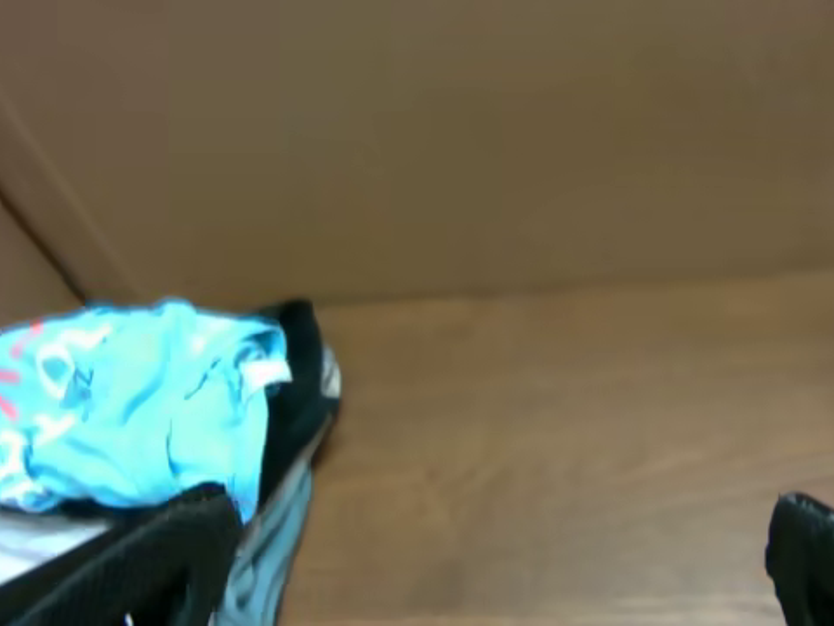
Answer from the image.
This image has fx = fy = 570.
Please say distance from gripper finger tip until the sky-blue T-shirt near <120, 409>.
Answer: ~0.358 m
